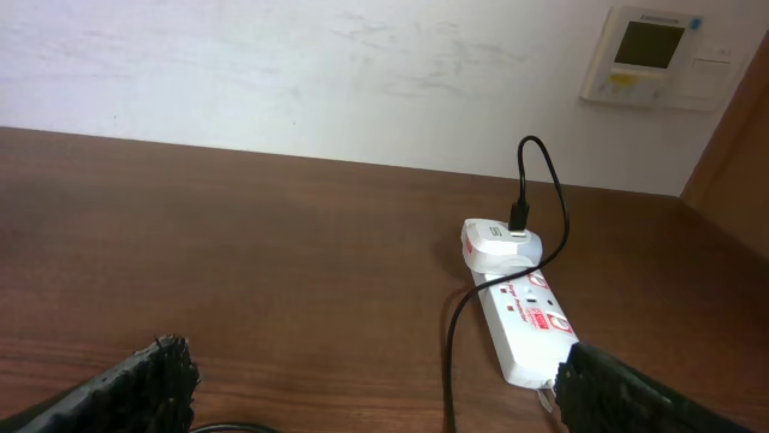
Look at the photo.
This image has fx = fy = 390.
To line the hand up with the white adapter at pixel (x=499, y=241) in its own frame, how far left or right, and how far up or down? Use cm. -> Right by 10.6 cm, then down by 9.8 cm.
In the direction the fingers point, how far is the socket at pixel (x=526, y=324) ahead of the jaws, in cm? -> Around 17.5 cm.
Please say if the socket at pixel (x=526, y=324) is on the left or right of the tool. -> Right.
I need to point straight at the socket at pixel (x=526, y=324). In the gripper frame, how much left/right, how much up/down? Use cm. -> Right by 11.5 cm, then down by 13.7 cm.
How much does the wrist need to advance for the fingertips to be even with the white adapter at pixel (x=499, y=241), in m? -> Around 0.242 m.
